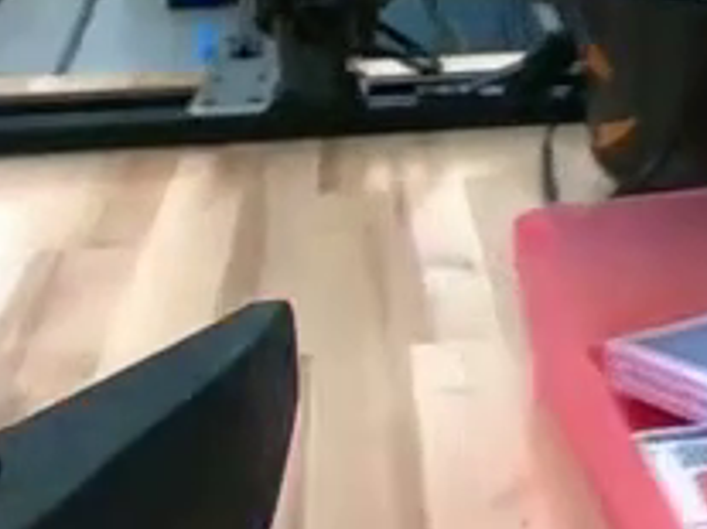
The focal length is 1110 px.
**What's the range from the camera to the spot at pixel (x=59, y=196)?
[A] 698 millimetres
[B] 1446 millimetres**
[A]

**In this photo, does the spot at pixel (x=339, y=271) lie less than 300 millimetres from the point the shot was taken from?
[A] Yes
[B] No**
[B]

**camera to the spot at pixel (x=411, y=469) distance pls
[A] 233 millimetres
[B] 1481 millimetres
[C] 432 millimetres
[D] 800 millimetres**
[C]

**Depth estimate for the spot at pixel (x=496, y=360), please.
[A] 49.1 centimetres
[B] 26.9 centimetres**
[A]

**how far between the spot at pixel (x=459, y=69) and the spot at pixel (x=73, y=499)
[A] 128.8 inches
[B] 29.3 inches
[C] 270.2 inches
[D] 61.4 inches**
[B]

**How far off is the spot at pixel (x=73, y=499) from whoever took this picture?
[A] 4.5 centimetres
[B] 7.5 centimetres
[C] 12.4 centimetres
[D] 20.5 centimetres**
[B]

